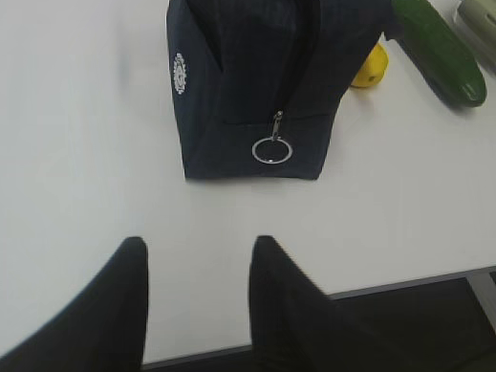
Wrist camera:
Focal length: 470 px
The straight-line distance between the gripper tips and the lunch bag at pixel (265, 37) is 21.0 cm.
